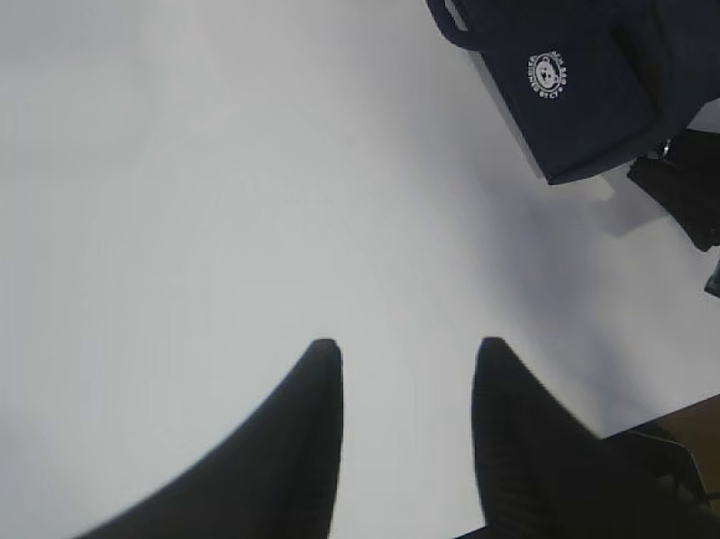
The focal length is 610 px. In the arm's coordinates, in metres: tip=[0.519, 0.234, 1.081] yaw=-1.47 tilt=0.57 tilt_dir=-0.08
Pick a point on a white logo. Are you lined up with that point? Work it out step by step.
White logo: at (545, 67)
Spot straight below the gripper: (350, 353)
Error right in the picture ≈ 0.124 m
Error up in the picture ≈ 0.191 m
Picture right, in the arm's axes = (cos(yaw), sin(yaw)) = (cos(-1.47), sin(-1.47)) = (0.101, -0.995)
Picture up, in the arm's axes = (-sin(yaw), cos(yaw)) = (0.995, 0.101)
Move = error right × picture right + error up × picture up = 0.124 × (0.101, -0.995) + 0.191 × (0.995, 0.101) = (0.203, -0.104) m
Target = tip + move = (0.519, 0.234) + (0.203, -0.104) = (0.722, 0.130) m
Distance to move = √(0.203² + (-0.104)²) = 0.228 m
Lined up (within 0.02 m)? 0.228 ≥ 0.02, so no
